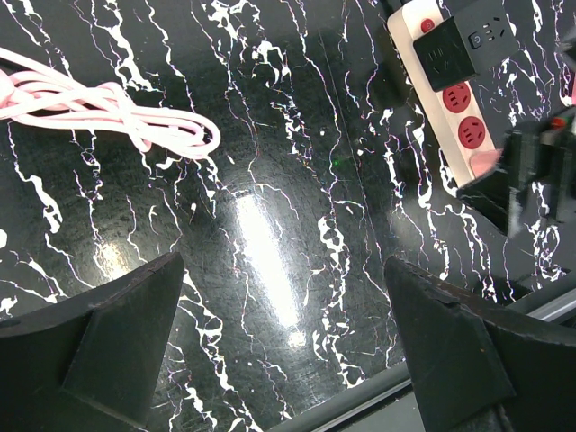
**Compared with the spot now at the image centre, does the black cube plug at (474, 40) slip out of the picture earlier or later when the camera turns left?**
earlier

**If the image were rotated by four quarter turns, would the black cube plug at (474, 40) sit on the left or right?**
right

